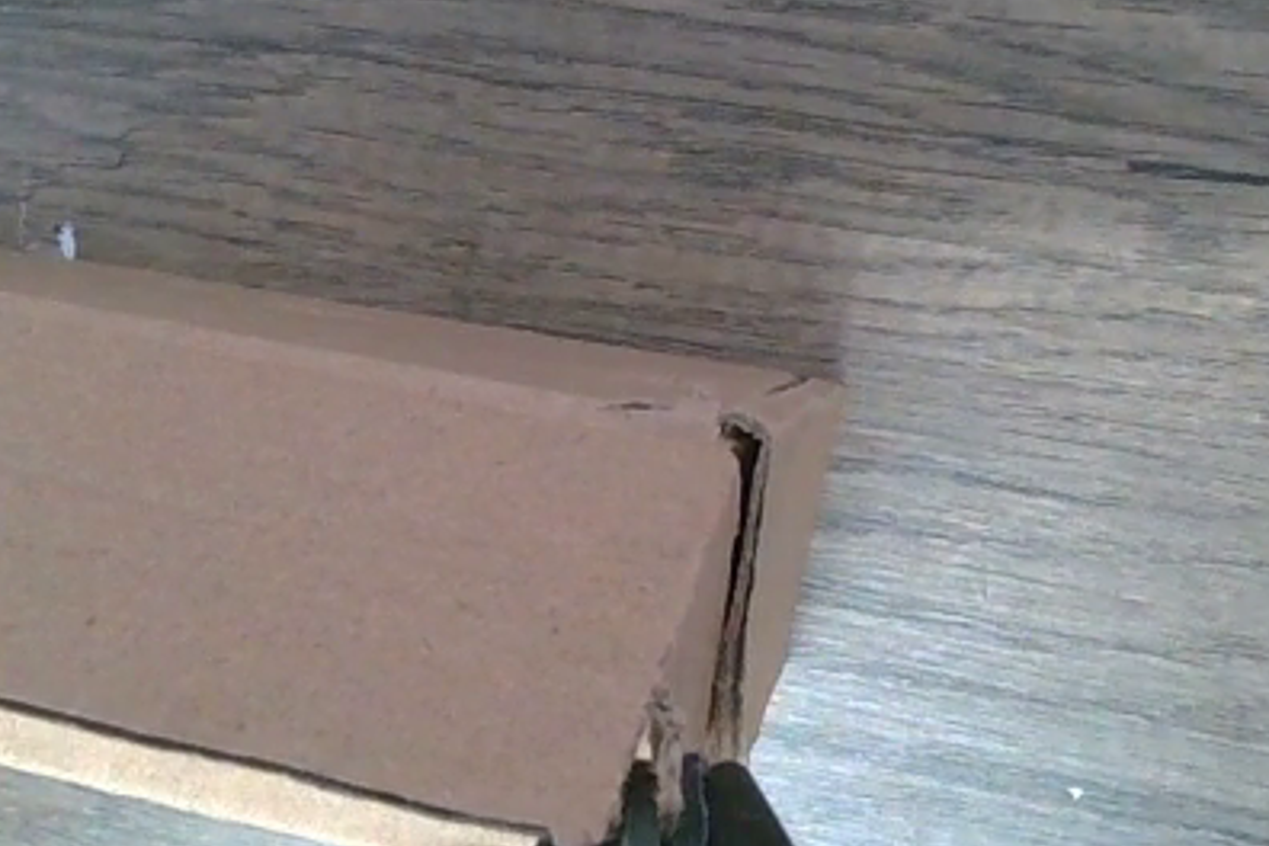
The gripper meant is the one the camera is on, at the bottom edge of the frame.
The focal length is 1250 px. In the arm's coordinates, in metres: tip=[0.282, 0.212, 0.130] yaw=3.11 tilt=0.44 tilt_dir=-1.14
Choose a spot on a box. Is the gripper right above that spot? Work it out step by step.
Box: pixel (402, 559)
Going straight down, the gripper lands at: (804, 560)
Offset right in the picture: about -0.021 m
Offset up in the picture: about 0.020 m
Picture right, in the arm's axes = (cos(yaw), sin(yaw)) = (cos(3.11), sin(3.11)) = (-1.000, 0.032)
Picture up, in the arm's axes = (-sin(yaw), cos(yaw)) = (-0.032, -1.000)
Move = offset right * picture right + offset up * picture up = -0.021 * (-1.000, 0.032) + 0.020 * (-0.032, -1.000) = (0.020, -0.021) m
New position = tip + move = (0.282, 0.212) + (0.020, -0.021) = (0.302, 0.191) m
Distance to move = sqrt(0.020^2 + (-0.021)^2) = 0.029 m
Lined up (within 0.02 m)? 0.029 >= 0.02, so no
